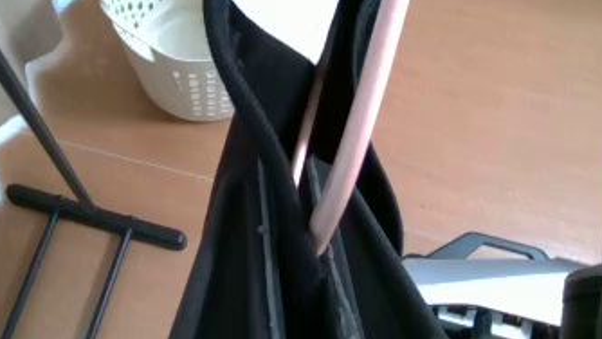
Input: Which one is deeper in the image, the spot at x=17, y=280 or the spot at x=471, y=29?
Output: the spot at x=471, y=29
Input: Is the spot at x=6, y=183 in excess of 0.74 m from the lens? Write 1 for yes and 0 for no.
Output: 1
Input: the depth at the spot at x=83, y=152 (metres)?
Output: 1.32 m
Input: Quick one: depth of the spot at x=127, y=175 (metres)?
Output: 1.31 m
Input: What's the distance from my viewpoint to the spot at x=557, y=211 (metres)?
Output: 1.40 m
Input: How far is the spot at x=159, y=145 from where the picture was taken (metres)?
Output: 1.35 m
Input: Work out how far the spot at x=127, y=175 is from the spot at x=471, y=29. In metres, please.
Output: 0.94 m
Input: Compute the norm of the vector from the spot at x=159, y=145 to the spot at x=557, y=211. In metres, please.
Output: 0.92 m
